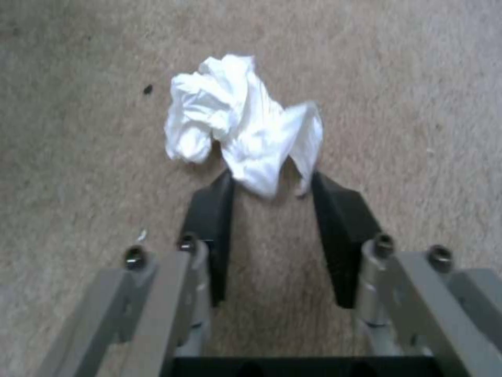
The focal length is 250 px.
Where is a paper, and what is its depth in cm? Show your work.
Position in the image: (222, 103)
Edges: (171, 91), (318, 152)
Size in the image = √((318 − 171)² + (152 − 91)²) = 159 px
Physical size ≈ 7.8 cm
Depth = focal length × physical size ÷ size in the image = 250 × 7.8 ÷ 159 = 12.3 cm
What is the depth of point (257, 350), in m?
0.106
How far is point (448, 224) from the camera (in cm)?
13.8
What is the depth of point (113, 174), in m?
0.127
